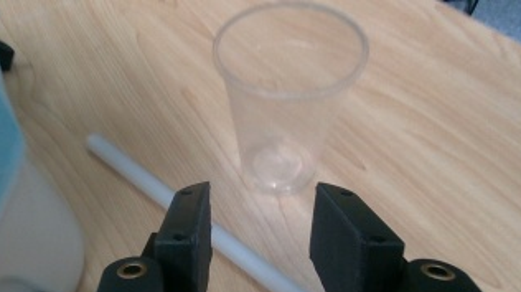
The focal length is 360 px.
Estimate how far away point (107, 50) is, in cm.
32.4
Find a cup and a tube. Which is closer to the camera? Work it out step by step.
Cup: pixel (289, 94), depth ≈ 15.1 cm
Tube: pixel (225, 248), depth ≈ 21.3 cm
Compare the depths: 15.1 < 21.3
Closer: cup
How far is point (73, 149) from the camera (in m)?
0.27
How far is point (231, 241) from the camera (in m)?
0.21
